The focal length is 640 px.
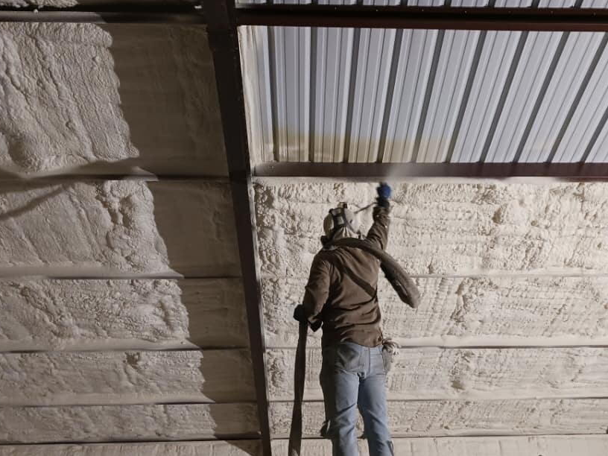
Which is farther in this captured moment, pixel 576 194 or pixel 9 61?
pixel 576 194

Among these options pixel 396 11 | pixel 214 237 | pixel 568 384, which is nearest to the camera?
pixel 396 11

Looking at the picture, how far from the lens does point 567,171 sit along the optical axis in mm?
3490

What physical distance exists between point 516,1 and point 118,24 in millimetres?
1720

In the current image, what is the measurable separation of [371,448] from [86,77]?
205 centimetres

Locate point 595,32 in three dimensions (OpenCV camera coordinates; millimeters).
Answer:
(1307, -876, 2843)

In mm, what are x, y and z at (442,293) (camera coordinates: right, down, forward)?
(907, 428, 4184)

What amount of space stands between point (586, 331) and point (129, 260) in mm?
3249

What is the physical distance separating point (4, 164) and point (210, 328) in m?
1.79

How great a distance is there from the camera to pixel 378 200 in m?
3.19

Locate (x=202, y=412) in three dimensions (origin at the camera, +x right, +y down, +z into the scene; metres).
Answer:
(-0.87, 1.58, 5.52)

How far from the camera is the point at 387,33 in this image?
287 cm

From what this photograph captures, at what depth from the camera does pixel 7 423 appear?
5567 millimetres

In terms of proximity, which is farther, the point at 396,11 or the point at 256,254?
the point at 256,254

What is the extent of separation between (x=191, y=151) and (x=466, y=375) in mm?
3028

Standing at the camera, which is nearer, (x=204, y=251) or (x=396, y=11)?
(x=396, y=11)

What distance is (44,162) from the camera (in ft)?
10.9

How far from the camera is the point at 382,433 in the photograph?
250cm

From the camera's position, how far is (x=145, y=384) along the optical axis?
202 inches

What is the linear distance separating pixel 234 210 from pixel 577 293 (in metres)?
2.38

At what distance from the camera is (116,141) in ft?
10.7

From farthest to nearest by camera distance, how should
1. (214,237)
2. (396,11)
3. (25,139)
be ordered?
(214,237) → (25,139) → (396,11)

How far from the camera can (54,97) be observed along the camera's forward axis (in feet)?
9.97
